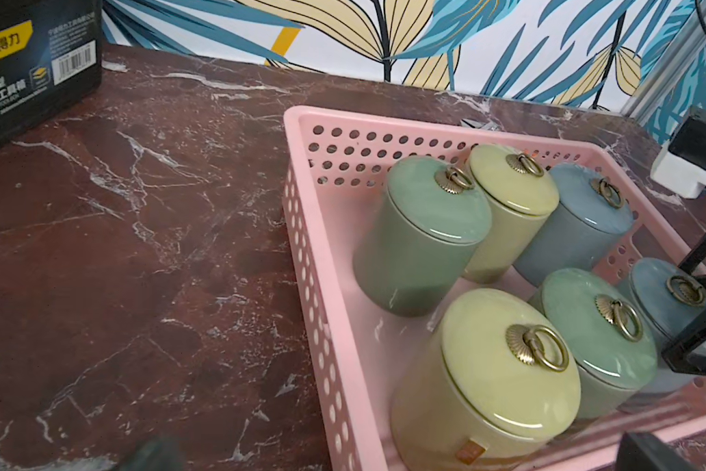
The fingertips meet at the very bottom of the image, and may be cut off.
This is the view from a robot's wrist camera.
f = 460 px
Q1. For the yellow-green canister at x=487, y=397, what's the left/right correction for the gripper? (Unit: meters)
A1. I'd say 0.043 m right.

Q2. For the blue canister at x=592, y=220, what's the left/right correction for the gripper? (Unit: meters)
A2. I'd say 0.158 m right.

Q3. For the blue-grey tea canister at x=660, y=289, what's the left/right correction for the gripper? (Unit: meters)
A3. I'd say 0.188 m right.

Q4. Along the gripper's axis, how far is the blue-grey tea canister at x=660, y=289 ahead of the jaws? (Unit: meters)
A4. 0.200 m from the fingertips.

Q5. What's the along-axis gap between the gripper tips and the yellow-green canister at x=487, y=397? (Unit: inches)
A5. Approx. 3.6 in.

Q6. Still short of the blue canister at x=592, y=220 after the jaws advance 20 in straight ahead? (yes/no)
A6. no

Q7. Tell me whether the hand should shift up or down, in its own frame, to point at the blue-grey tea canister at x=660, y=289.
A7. Move the gripper down.

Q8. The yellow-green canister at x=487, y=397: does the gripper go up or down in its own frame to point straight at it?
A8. It's down.

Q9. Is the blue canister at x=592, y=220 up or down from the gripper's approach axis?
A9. The gripper should go down.

